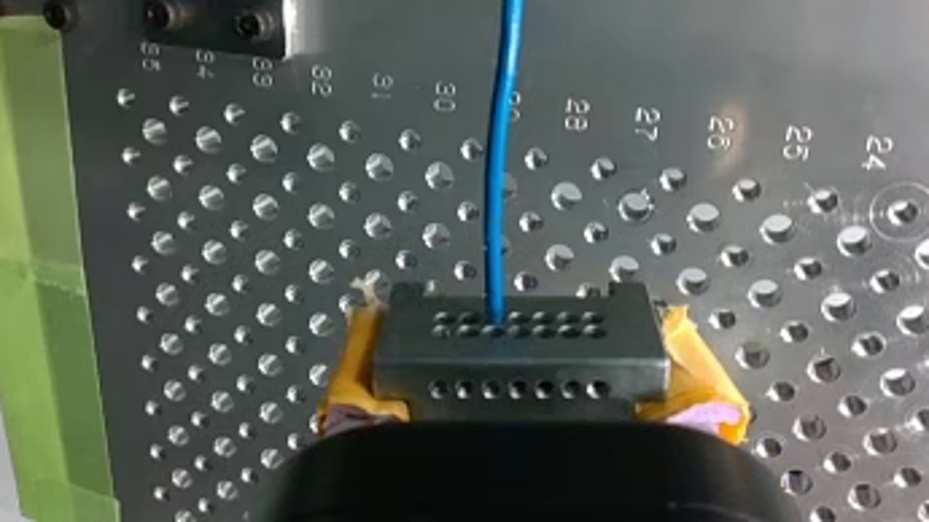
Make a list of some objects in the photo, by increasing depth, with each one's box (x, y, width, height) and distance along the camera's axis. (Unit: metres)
1. black metal bracket: [374, 283, 296, 137]; 0.111 m
2. black bolt: [234, 11, 41, 32]; 0.243 m

